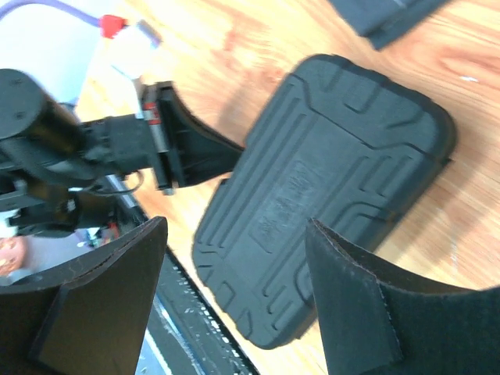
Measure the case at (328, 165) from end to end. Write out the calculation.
Real size ≈ 23.9 cm
Endpoints: (216, 300), (397, 83)
Size in pixels = √((397 − 216)² + (300 − 83)²) = 283 px
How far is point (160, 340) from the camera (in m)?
0.44
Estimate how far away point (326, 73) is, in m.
0.24
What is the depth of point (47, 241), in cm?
68.1
